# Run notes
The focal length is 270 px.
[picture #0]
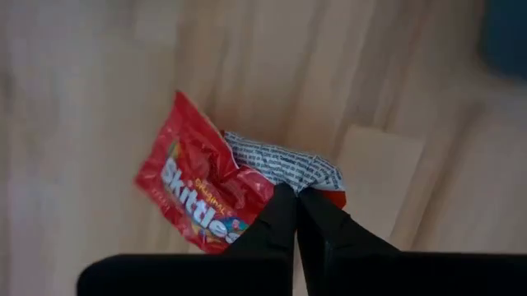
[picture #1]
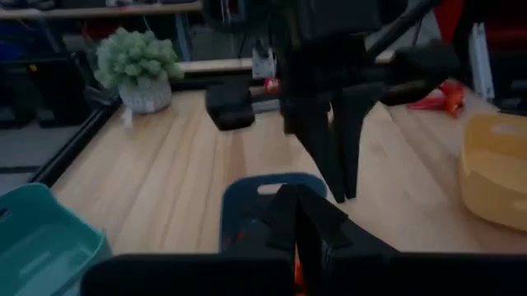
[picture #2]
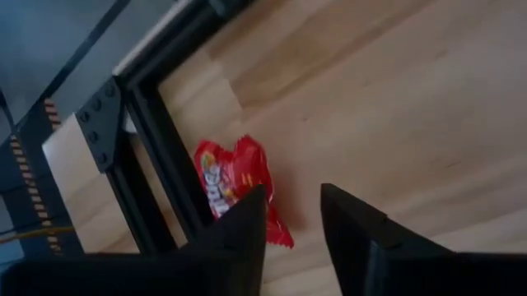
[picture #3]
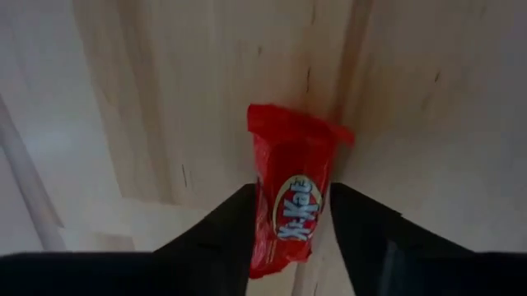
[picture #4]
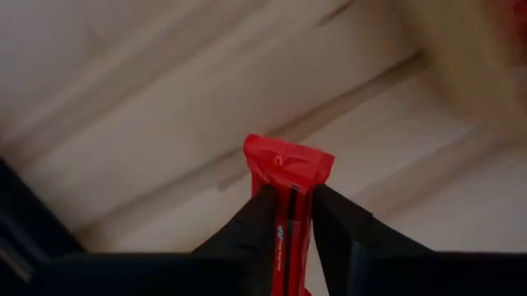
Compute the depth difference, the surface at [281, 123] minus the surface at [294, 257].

0.044 m

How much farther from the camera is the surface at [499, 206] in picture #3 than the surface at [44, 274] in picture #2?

0.072 m

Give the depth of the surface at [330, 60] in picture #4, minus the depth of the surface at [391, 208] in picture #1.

-0.178 m

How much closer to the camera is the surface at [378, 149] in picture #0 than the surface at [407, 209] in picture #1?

0.168 m

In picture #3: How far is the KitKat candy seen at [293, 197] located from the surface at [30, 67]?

0.114 m

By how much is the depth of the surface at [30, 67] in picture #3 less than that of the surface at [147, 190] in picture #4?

0.052 m

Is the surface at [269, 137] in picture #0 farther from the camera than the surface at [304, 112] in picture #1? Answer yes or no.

no

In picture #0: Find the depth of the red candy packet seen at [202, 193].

0.121 m

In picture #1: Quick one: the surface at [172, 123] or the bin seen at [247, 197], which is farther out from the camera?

the surface at [172, 123]

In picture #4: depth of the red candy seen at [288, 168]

0.099 m

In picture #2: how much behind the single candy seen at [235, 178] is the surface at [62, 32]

1.375 m

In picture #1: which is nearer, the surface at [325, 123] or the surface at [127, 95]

the surface at [325, 123]

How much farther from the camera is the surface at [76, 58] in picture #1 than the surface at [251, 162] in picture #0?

1.835 m

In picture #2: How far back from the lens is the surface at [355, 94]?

0.157 m

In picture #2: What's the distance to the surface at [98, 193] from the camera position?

0.266 m

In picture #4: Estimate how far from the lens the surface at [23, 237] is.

0.150 m

